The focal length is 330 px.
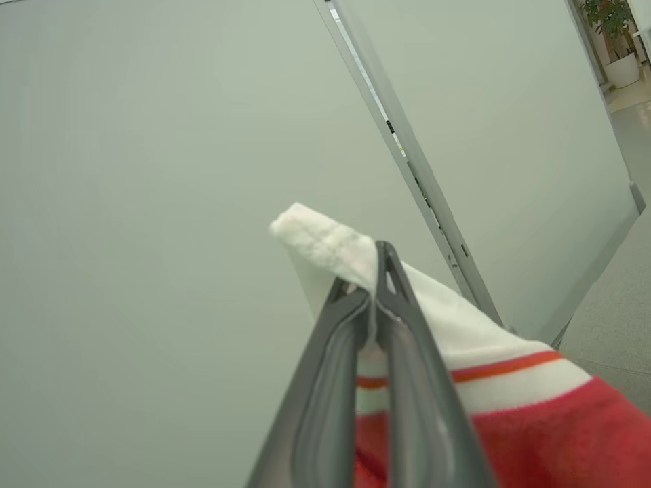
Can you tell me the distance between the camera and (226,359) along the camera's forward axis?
0.591m

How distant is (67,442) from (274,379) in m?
0.320

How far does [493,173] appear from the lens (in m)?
0.843

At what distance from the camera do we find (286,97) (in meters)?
0.646

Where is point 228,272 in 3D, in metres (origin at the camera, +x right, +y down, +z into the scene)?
(-0.169, 0.052, 0.600)

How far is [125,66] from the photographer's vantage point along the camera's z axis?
0.544m

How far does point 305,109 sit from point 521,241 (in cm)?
68.1

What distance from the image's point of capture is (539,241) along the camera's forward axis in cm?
89.9

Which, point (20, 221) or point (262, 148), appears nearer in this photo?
point (20, 221)

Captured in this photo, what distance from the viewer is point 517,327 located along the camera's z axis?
0.855 m

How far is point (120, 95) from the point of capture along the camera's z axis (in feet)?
1.774

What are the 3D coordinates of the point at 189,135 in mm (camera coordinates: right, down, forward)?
(-226, -181, 579)

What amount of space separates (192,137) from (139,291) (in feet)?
0.881

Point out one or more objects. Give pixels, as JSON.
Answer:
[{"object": "garment", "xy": [537, 420]}]

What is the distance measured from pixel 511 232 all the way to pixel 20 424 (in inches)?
42.22

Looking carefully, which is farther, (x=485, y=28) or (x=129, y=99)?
(x=485, y=28)

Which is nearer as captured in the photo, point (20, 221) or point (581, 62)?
point (20, 221)

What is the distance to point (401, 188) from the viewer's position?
0.747 metres
